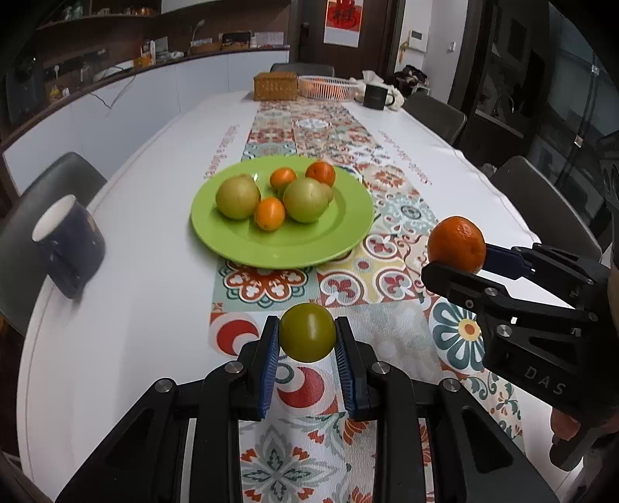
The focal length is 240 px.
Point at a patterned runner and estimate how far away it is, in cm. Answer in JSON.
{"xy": [308, 453], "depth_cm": 12.9}
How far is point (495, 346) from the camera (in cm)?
6.5
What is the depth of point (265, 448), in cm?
12.9
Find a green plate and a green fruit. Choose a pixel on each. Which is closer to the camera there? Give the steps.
Green plate: at (297, 245), depth ≈ 24.2 cm
Green fruit: at (306, 327), depth ≈ 10.6 cm
Comparison: 10.6 < 24.2
Closer: green fruit
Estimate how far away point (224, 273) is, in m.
0.224
